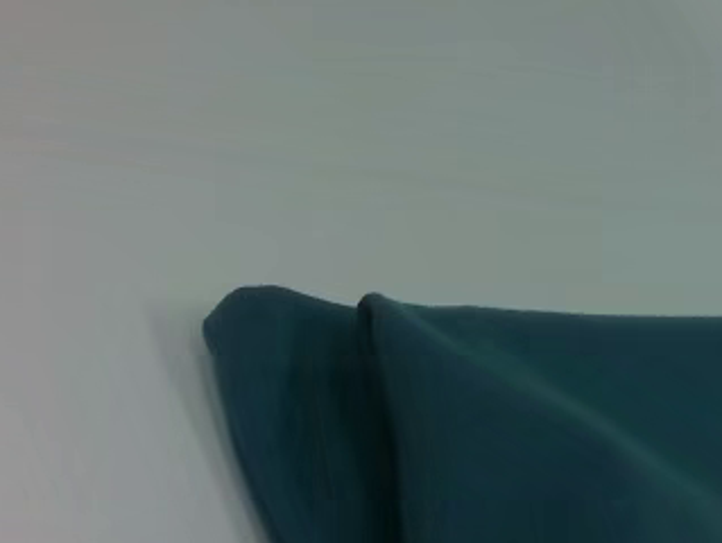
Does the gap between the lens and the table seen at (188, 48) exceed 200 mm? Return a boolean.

true

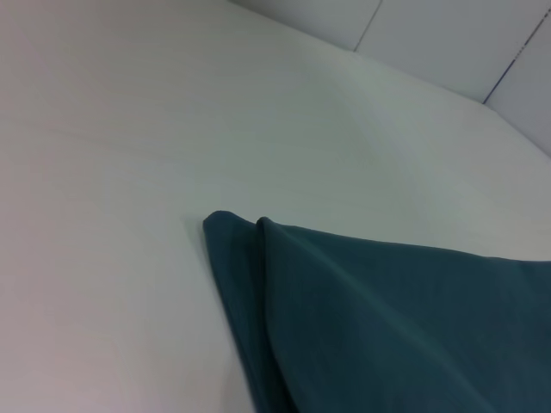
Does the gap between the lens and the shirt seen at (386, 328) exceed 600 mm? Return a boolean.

false

